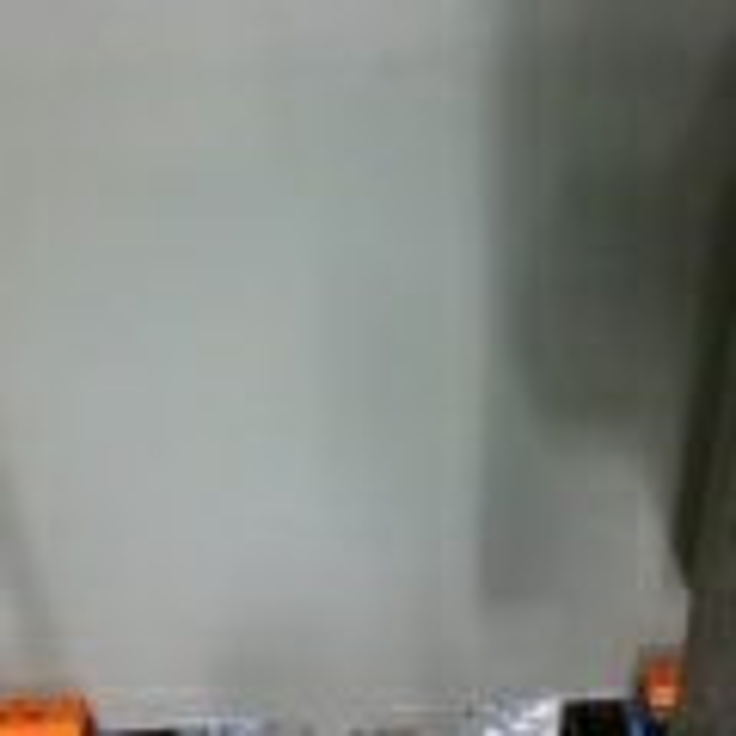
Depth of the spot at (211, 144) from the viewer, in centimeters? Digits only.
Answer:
30.2
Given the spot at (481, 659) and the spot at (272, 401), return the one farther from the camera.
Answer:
spot at (481, 659)
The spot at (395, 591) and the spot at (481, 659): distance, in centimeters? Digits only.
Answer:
5.6
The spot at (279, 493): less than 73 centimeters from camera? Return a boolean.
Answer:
true
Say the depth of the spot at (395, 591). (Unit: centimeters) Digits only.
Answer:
40.6
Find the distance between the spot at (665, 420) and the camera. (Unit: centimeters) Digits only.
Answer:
37.0
